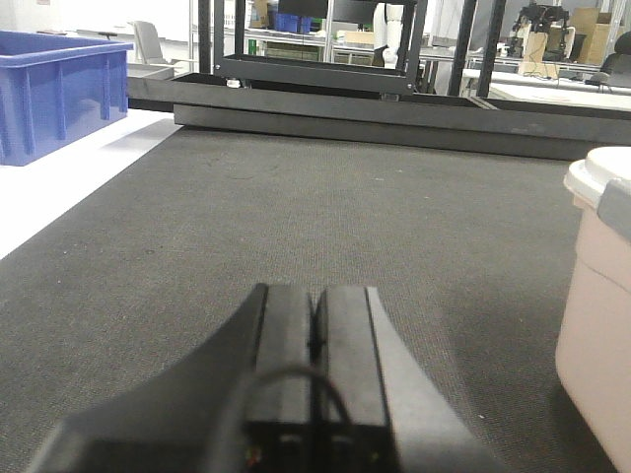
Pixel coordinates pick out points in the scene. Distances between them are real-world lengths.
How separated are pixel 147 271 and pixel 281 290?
344mm

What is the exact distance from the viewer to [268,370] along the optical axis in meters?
0.081

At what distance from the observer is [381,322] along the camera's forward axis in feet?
0.325

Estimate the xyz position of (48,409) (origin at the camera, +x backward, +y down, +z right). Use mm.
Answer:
(-271, 108, -141)

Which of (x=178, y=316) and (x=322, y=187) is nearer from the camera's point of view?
(x=178, y=316)

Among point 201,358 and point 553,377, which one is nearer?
point 201,358

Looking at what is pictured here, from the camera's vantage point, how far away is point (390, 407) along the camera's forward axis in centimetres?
7.3

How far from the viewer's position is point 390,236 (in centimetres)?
54.2

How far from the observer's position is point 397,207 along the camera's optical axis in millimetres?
634

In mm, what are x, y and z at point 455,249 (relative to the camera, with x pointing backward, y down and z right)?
(-520, 38, 161)

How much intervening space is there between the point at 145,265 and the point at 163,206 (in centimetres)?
15.5

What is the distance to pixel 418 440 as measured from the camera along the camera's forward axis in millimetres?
66

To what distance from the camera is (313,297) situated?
40.7 centimetres

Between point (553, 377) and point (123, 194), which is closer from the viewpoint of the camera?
point (553, 377)

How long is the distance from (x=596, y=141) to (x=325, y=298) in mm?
996

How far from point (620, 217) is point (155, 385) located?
8.80 inches

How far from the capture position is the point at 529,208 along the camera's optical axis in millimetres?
656
